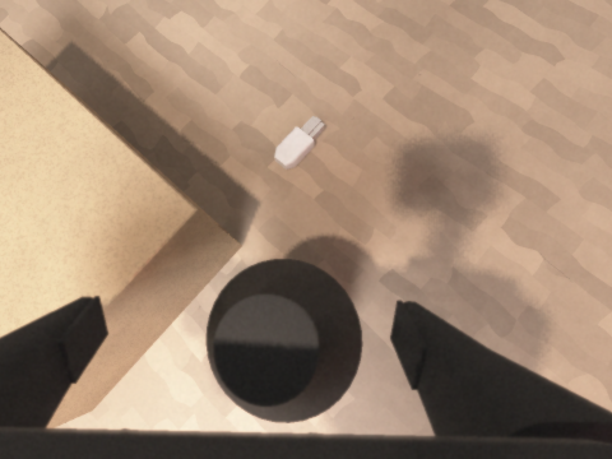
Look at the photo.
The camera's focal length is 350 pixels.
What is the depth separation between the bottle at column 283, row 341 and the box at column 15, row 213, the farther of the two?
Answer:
6.2 cm
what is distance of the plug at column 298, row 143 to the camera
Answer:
25.2 cm
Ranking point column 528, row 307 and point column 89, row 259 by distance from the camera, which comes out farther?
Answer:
Point column 528, row 307
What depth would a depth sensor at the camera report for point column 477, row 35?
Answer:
28.1 cm
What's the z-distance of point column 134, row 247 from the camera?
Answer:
15.2 cm
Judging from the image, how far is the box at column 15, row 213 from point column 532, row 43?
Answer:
35.8 cm
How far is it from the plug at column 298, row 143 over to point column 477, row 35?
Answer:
16.4 cm
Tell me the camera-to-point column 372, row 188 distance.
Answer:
25.7 cm
